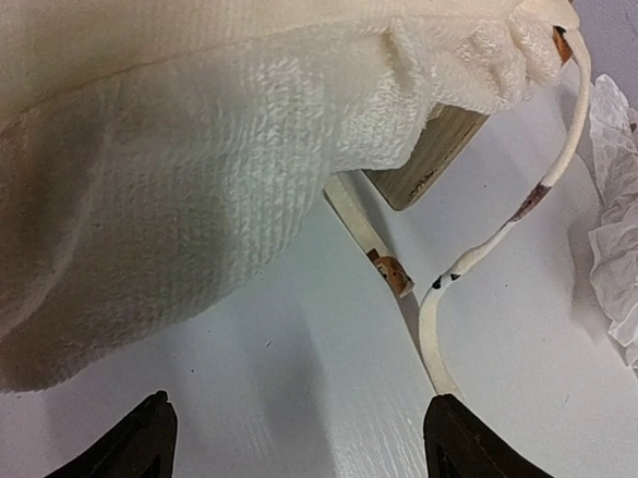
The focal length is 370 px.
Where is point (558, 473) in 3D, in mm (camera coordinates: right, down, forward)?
(156, 151, 172)

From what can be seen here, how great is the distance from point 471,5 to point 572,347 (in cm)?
24.3

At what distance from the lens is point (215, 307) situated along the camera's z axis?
174mm

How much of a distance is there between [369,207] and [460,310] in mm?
82

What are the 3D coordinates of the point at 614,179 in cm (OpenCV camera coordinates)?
(29.5, -5.7, 28.5)

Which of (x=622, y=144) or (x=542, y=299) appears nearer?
(x=542, y=299)

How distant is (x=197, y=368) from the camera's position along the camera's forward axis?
6.27 inches

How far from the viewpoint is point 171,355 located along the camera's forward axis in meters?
0.159

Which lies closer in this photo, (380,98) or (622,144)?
(380,98)

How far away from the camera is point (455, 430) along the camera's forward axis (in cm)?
7.5

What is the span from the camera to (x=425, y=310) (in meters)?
0.200

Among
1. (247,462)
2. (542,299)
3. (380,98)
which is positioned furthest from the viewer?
(542,299)

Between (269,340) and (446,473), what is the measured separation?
11.0 cm

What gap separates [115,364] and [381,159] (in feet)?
0.492

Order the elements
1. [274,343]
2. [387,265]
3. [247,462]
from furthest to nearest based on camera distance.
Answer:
[387,265], [274,343], [247,462]

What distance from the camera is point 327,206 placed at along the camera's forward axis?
213 millimetres

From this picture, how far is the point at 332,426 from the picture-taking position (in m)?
0.162

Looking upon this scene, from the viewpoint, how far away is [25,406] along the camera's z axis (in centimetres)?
12.6

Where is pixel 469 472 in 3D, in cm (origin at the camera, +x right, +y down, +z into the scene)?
(3.3, 5.0, 6.5)

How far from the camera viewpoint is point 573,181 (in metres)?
0.291

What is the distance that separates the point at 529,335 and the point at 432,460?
0.162m

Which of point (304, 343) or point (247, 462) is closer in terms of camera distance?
point (247, 462)

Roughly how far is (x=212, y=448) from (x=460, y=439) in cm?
11.9
